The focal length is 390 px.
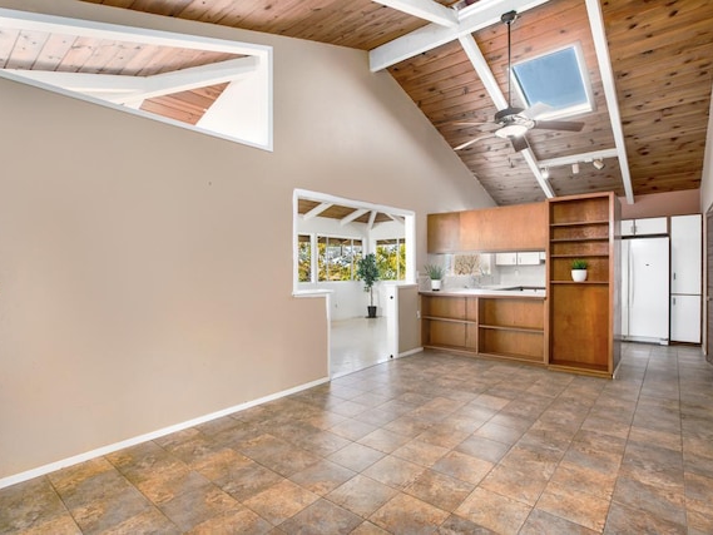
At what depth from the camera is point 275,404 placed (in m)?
3.81

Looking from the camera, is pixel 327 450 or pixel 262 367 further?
pixel 262 367

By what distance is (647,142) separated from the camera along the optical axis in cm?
591

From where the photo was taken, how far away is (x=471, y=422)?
3.32 metres

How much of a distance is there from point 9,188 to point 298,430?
2603mm

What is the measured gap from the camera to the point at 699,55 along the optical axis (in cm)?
439

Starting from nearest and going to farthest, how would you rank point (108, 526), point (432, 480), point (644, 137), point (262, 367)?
1. point (108, 526)
2. point (432, 480)
3. point (262, 367)
4. point (644, 137)

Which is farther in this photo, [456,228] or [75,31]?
[456,228]

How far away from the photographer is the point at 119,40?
121 inches

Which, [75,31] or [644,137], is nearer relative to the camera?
[75,31]

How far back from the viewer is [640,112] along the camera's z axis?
210 inches

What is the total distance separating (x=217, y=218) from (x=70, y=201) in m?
1.09

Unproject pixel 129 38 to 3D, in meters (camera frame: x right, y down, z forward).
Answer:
(-1.75, -1.77, 3.01)

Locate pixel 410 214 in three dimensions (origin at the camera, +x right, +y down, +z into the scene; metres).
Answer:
(0.83, -0.82, 6.10)

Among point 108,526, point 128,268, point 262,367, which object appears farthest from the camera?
point 262,367

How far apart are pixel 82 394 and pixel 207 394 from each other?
0.95 m

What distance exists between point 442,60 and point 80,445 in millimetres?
5672

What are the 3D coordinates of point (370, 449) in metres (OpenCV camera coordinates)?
(0.10, 1.32, 2.86)

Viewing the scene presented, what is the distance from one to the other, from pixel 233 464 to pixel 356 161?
146 inches

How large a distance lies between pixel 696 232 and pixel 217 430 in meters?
7.52

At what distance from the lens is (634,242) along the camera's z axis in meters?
6.76

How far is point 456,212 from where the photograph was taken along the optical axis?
623 centimetres

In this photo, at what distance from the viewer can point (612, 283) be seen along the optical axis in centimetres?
464
